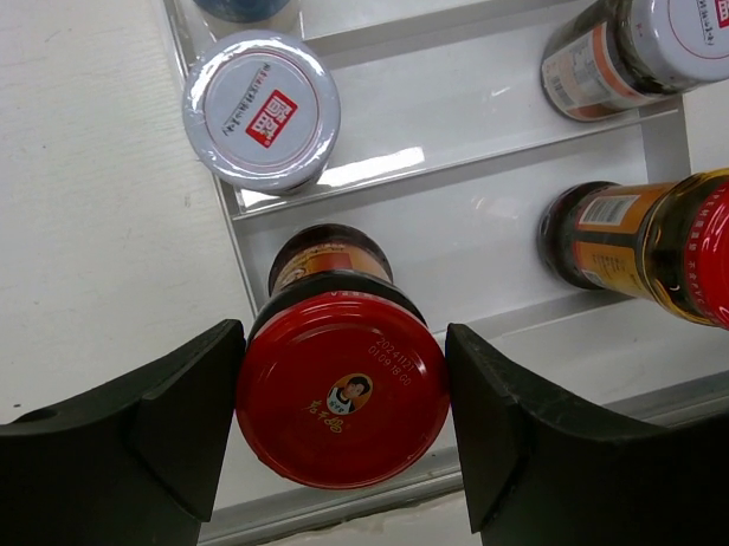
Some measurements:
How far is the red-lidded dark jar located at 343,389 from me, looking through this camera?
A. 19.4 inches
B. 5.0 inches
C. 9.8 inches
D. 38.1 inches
B
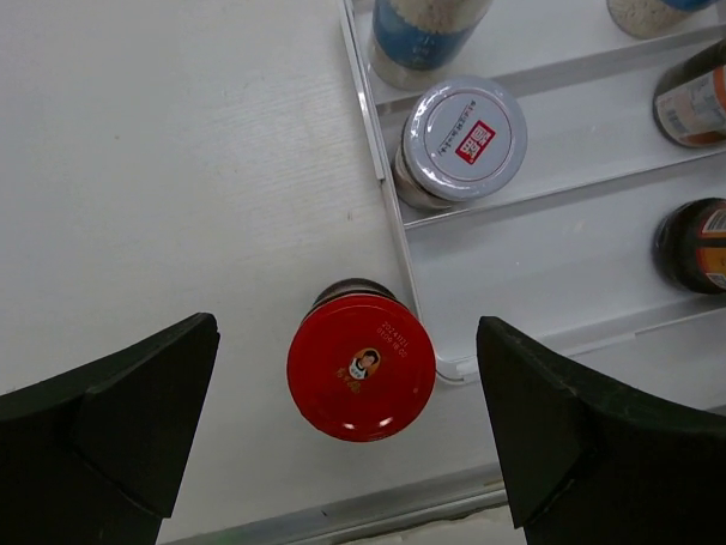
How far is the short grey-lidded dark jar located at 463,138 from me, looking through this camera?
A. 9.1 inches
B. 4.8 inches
A
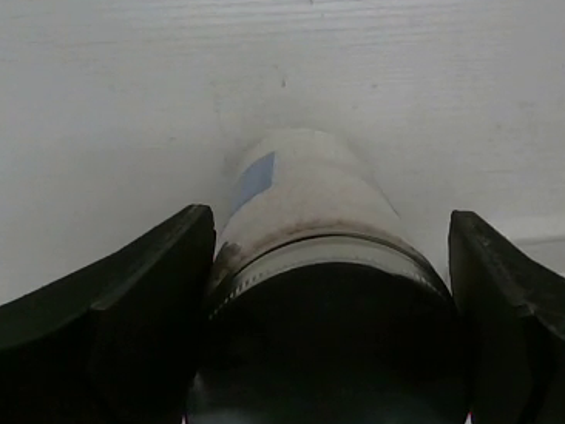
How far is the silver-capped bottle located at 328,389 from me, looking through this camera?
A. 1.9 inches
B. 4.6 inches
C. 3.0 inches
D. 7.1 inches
B
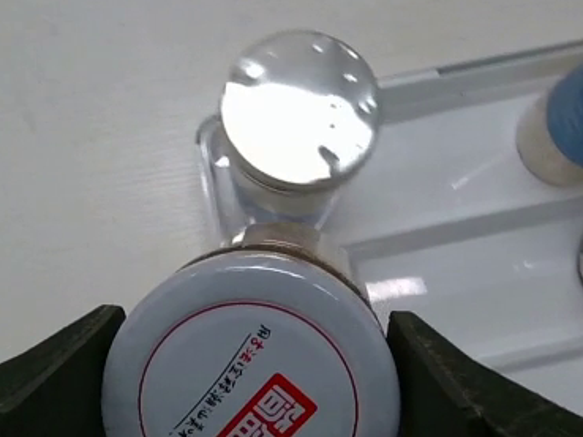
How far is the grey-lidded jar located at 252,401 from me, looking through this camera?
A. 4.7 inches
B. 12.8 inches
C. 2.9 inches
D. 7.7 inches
A
